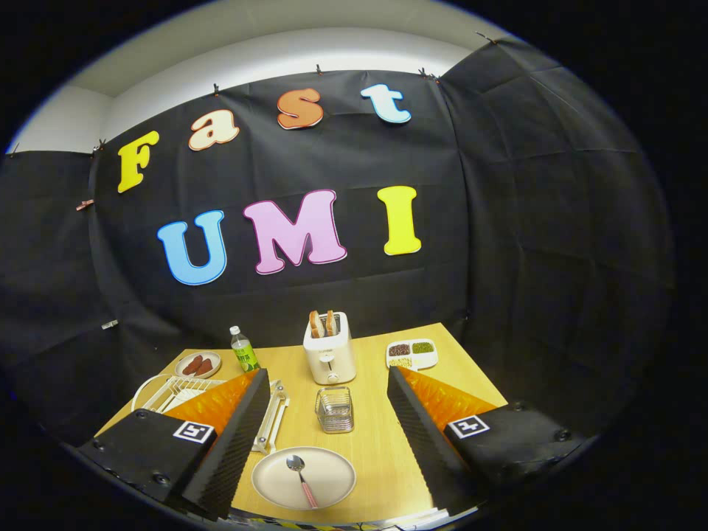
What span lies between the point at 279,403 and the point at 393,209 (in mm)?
851

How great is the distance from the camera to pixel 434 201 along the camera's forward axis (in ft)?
3.10

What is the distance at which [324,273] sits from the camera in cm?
88.4

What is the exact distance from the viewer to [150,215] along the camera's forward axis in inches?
29.20

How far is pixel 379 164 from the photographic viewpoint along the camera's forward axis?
2.908 feet

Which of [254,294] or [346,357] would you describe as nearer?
[346,357]

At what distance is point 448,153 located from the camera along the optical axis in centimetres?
93.8

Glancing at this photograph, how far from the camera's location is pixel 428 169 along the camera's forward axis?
0.93 metres

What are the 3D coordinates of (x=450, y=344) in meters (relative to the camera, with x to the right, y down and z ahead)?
(0.324, 0.291, 0.708)

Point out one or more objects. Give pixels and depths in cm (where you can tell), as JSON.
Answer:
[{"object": "small wire basket", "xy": [335, 409]}, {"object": "white toaster", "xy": [330, 352], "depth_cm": 56.2}, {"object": "pale round plate", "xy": [330, 474]}, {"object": "white wire dish rack", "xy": [177, 390]}, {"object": "green-labelled bottle", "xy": [243, 349], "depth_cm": 61.6}, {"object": "wooden table", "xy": [383, 442], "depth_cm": 36.8}]

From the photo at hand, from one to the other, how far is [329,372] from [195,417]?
56.5 cm

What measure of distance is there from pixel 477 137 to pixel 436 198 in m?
0.43

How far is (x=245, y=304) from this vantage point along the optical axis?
860 millimetres

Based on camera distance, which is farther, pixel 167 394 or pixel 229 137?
pixel 229 137

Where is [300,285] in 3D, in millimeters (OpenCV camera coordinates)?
(-197, 83, 875)

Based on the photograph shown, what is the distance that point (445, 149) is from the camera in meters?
0.93

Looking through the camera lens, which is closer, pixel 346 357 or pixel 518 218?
pixel 346 357

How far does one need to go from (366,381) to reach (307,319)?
15.56 inches
